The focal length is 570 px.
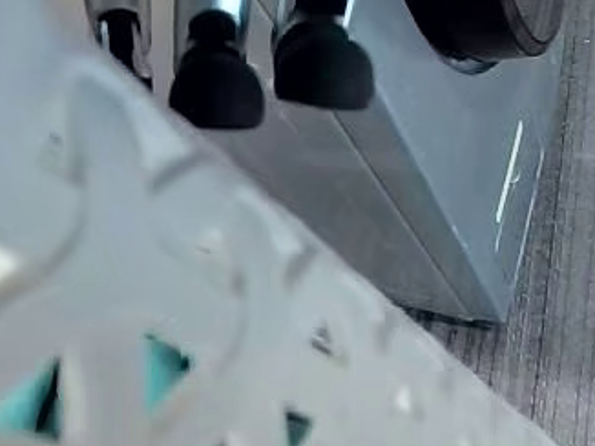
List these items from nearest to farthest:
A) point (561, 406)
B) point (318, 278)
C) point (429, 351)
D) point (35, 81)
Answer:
point (35, 81), point (318, 278), point (429, 351), point (561, 406)

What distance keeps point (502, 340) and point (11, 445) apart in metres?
0.57

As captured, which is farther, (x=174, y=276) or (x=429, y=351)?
(x=429, y=351)

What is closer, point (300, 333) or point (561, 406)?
point (300, 333)

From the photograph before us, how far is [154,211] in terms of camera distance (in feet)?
0.28

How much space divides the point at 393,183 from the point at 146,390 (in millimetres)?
237

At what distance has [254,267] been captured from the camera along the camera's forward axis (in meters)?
0.10

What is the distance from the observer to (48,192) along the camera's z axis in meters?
0.07

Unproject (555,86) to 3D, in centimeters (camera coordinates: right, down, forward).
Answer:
(27.4, -15.0, 66.8)

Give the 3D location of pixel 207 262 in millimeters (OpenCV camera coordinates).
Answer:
(-14, 6, 91)

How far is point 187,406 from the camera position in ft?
0.28

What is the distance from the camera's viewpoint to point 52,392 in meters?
0.07

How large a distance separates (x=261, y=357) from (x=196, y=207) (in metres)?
0.03

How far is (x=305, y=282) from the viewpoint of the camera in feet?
0.36

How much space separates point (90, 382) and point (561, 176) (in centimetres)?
63.6

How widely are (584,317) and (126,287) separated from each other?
56.3cm

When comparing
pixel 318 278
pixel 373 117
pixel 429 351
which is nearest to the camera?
pixel 318 278

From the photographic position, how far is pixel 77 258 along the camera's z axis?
74 mm

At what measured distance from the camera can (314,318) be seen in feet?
0.36

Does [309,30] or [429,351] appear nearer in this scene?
[309,30]

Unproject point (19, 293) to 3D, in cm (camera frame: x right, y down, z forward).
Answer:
(-3.4, 0.9, 6.7)

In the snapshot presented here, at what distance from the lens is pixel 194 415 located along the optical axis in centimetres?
8.6

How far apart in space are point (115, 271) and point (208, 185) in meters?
0.02
